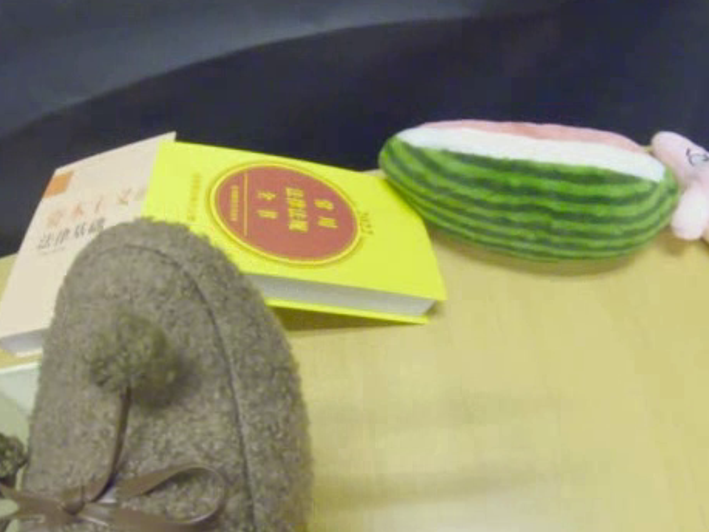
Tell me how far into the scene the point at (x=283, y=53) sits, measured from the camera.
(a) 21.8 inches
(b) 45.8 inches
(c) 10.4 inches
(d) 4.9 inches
(a) 21.8 inches
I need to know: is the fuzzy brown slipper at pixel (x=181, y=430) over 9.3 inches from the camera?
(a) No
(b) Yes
(a) No
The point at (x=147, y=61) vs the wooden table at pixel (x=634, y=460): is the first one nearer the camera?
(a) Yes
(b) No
(b) No
